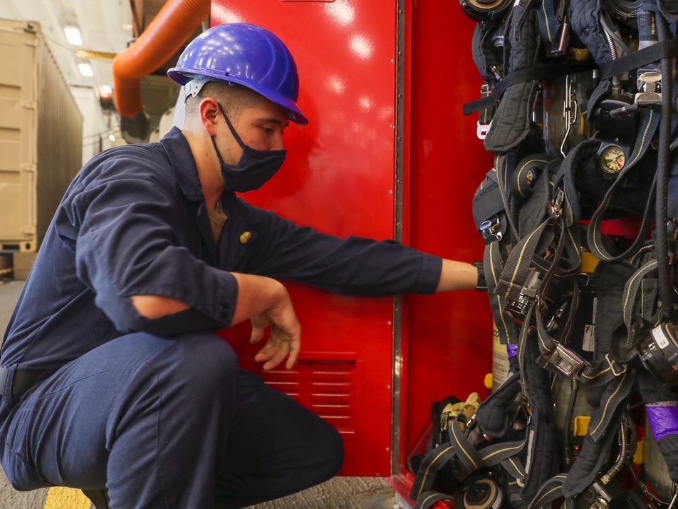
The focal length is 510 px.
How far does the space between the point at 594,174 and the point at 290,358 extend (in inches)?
38.2

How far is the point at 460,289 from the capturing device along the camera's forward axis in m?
1.70

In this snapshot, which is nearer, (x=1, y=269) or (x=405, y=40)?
(x=405, y=40)

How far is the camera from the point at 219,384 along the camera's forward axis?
1215 millimetres

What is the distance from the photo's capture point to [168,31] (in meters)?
3.21

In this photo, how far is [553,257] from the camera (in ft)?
4.60

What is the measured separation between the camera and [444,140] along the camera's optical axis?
195cm

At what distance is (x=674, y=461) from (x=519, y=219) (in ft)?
2.25

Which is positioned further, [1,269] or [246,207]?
[1,269]

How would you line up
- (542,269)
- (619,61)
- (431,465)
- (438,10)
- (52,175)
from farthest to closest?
(52,175) → (438,10) → (431,465) → (542,269) → (619,61)

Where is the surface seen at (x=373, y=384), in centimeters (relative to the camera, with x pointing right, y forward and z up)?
(13, 187, -47)

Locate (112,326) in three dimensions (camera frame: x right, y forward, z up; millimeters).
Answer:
(-633, 1438, -200)

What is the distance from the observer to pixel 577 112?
142 centimetres

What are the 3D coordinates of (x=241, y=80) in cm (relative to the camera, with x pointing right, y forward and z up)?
(-28, 148, 50)

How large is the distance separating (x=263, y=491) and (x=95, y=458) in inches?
23.0

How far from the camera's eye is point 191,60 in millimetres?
1538

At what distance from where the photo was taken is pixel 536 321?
1334 millimetres

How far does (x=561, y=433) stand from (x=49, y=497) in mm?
1757

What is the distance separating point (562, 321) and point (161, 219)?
1078 mm

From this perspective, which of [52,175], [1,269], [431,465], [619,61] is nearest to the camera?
[619,61]

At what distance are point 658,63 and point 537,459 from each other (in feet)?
3.32

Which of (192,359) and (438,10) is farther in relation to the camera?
(438,10)

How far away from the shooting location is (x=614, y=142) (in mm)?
1232
